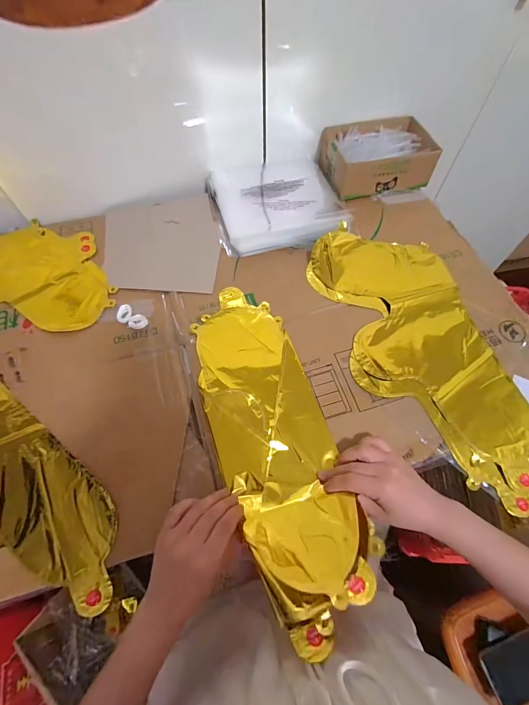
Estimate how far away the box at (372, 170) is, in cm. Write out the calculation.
Opposite edges: (319, 168), (441, 148)
Real size ≈ 23.7 cm
Apparent size = √((441 − 319)² + (168 − 148)²) = 124 px
Focal length ≈ 330 px
Distance from the camera = focal length × real size / apparent size = 330 × 23.7 / 124 = 63.1 cm
